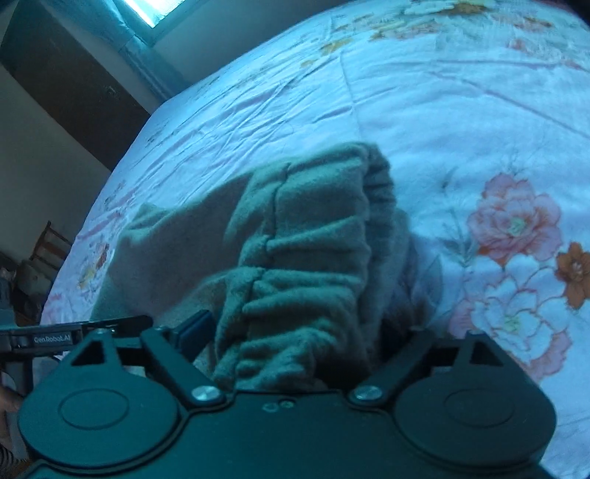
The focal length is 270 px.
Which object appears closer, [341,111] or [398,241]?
[398,241]

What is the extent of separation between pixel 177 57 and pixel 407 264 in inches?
72.59

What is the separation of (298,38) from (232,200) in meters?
0.681

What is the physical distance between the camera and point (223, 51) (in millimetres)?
1261

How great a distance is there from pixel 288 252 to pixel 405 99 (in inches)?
7.97

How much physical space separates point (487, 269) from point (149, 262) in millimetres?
217

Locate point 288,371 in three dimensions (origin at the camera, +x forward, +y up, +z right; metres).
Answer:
(0.076, -0.036, 0.000)

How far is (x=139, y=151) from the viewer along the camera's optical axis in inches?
31.31

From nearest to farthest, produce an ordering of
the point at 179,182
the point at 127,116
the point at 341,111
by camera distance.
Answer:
the point at 341,111
the point at 179,182
the point at 127,116

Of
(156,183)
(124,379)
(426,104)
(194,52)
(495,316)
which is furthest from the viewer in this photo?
(194,52)

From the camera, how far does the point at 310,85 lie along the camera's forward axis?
322 millimetres

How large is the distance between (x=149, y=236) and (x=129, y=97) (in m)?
2.023

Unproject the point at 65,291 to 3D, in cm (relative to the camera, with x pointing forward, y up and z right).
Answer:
(53.0, -10.5, -58.4)

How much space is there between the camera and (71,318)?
42.0cm

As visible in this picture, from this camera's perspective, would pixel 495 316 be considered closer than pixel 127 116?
Yes

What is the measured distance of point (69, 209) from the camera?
70.92 inches

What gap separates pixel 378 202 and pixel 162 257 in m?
0.150

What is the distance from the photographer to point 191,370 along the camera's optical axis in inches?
2.56

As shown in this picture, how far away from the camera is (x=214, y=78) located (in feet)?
2.852

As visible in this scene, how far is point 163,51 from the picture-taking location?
1.243 metres

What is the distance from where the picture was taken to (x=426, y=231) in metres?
0.136

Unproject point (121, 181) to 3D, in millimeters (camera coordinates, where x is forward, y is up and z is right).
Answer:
(709, 213, -517)

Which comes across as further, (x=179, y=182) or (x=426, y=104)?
(x=179, y=182)
